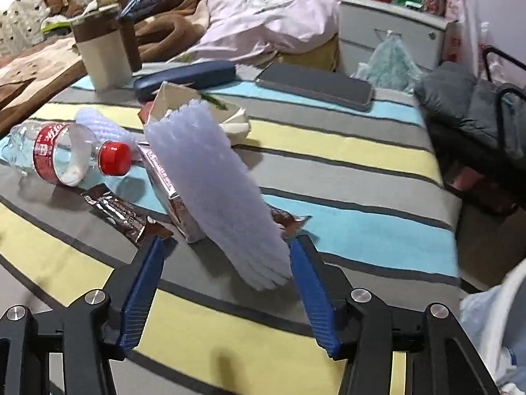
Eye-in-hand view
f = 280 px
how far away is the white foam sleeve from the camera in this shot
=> about 13.8 cm
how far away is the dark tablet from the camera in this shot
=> about 34.8 cm
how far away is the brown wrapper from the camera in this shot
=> about 20.7 cm
